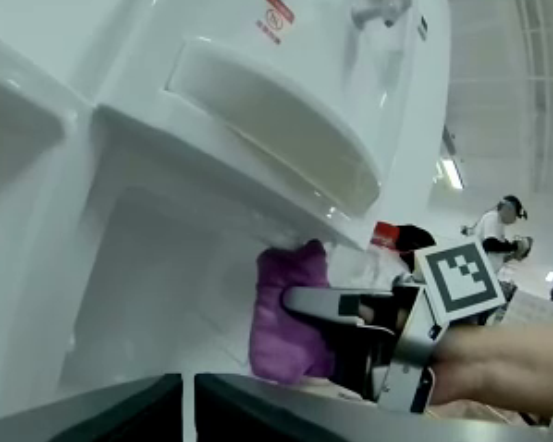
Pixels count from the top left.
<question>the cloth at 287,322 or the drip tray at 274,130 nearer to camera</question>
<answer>The drip tray is nearer the lens.</answer>
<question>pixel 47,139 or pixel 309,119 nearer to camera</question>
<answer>Pixel 47,139 is nearer the lens.</answer>
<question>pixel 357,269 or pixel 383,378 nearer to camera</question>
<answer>Pixel 383,378 is nearer the lens.</answer>
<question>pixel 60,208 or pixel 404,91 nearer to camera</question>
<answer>Pixel 60,208 is nearer the lens.</answer>
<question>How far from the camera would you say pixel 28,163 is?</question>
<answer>I'd estimate 10 cm.</answer>
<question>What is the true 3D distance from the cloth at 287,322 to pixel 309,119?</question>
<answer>Around 18 cm, point to point.</answer>
